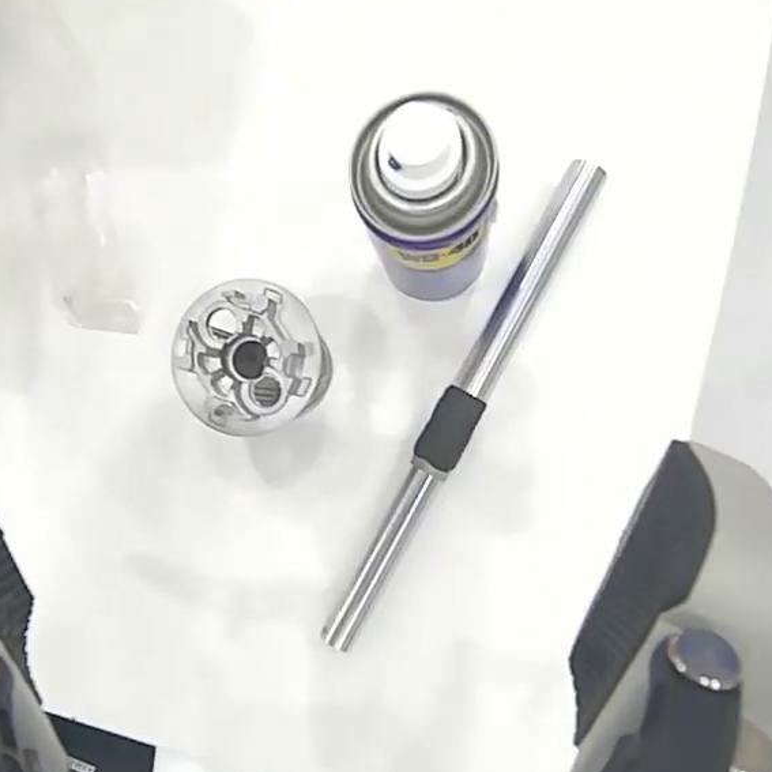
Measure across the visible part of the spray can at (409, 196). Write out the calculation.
True size ≈ 4.3 cm
Edge pixels: (351, 196), (494, 196)
Size in the image = 494 - 351 = 143 px
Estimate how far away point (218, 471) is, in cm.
30.9
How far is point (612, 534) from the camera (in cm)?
27.8
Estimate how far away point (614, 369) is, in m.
0.276
